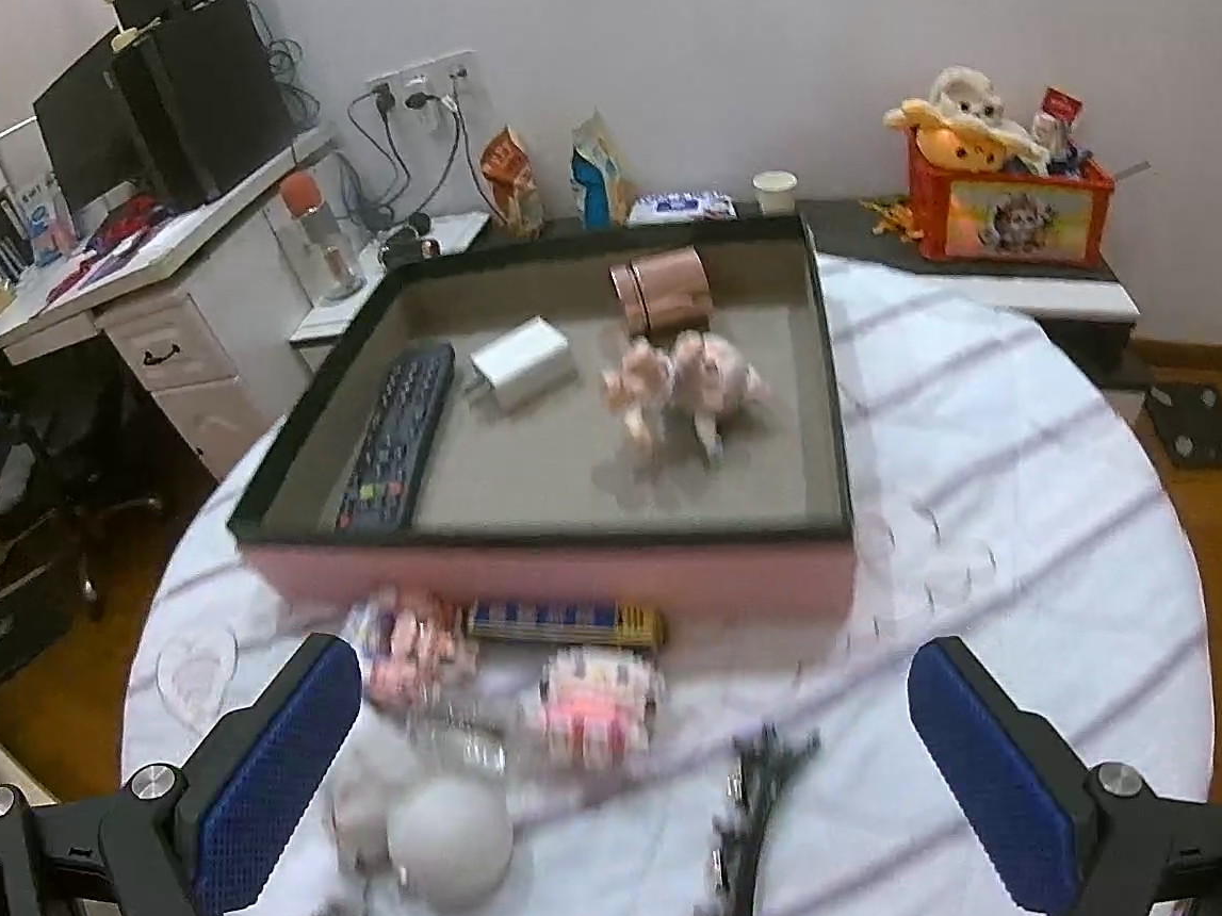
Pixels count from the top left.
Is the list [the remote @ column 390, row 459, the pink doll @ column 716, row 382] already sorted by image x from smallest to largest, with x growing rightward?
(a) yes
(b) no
a
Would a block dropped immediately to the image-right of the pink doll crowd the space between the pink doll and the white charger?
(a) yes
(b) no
b
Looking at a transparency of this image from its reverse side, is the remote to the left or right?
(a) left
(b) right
b
